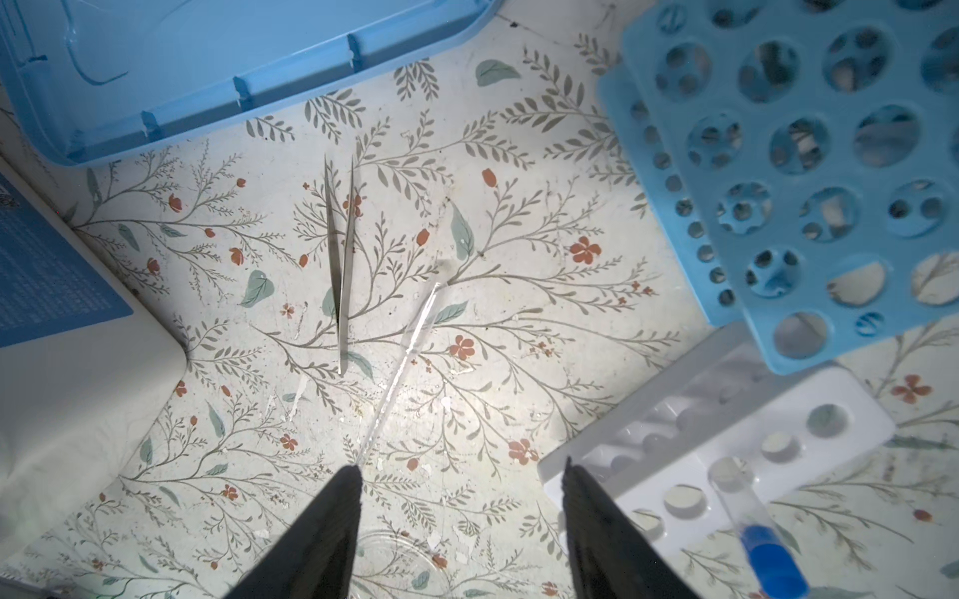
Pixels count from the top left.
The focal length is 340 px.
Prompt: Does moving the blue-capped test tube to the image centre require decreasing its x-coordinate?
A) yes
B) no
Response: A) yes

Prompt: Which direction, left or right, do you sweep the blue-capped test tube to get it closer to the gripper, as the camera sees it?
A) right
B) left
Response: B) left

